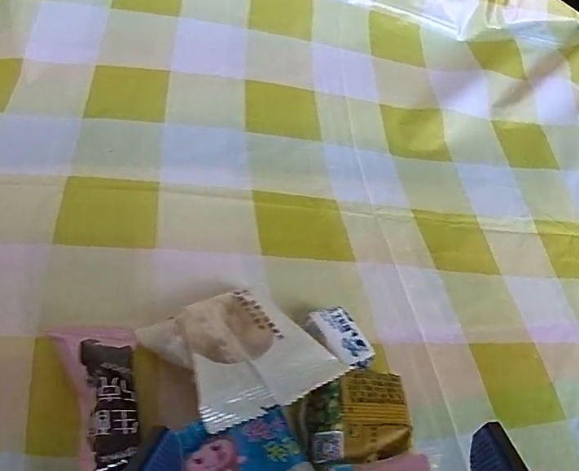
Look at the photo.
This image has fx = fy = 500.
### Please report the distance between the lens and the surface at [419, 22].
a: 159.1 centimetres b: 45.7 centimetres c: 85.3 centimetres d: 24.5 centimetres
b

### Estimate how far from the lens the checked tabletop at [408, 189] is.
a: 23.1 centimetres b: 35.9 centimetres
b

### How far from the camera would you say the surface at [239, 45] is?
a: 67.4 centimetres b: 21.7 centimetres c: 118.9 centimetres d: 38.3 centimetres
d

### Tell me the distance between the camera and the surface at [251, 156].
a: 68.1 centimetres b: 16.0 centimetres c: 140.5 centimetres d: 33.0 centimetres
d

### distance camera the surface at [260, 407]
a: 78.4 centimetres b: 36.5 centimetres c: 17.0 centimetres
c

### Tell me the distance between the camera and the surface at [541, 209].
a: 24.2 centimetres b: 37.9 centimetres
b

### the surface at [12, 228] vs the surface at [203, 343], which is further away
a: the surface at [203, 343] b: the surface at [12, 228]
b

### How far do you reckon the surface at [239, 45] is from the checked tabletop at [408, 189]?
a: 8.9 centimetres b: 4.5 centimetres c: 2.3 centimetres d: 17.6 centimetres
d

